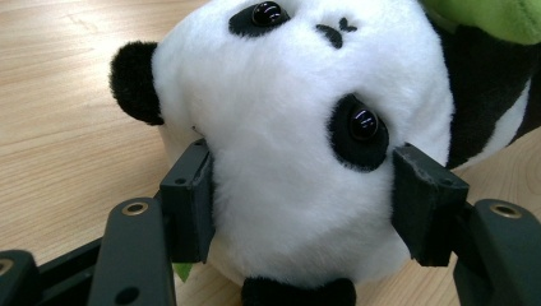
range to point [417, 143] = 0.09 m
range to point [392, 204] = 0.08 m
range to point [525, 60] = 0.10 m
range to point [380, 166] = 0.08 m
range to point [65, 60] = 0.19 m
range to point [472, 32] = 0.10 m
